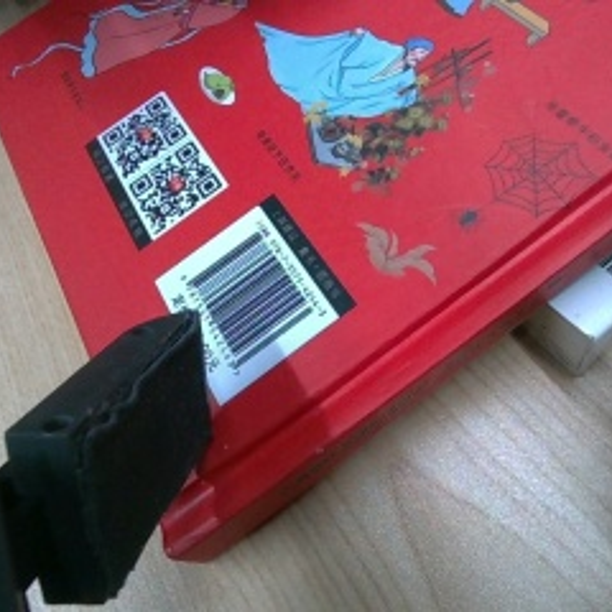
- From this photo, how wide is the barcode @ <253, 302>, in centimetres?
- Approximately 1.4 centimetres.
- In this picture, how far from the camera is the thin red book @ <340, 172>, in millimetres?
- Close to 102 millimetres.
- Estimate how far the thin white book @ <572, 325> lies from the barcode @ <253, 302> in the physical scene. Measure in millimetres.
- roughly 60 millimetres
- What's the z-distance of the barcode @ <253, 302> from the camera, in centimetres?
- The depth is 9.5 centimetres.
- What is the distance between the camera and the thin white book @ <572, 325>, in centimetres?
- The depth is 10.7 centimetres.
